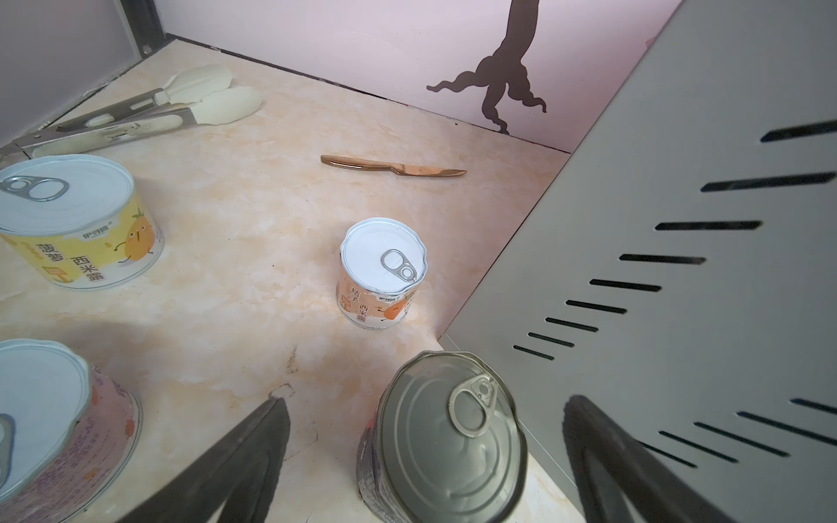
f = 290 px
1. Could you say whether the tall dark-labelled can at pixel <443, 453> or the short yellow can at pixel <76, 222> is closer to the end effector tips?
the tall dark-labelled can
